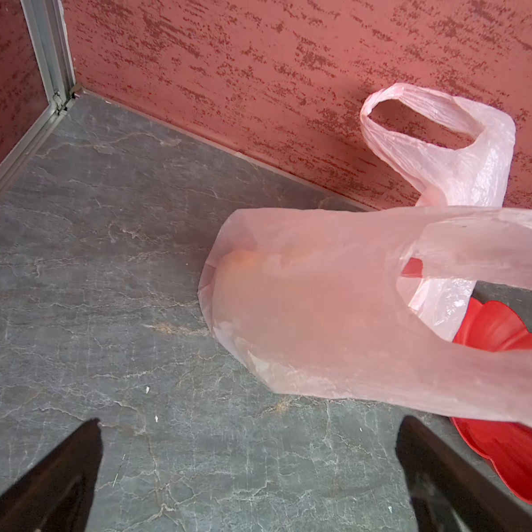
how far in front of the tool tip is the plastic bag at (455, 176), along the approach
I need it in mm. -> 203
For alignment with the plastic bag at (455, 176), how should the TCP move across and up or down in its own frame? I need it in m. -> right 0.183; up 0.035
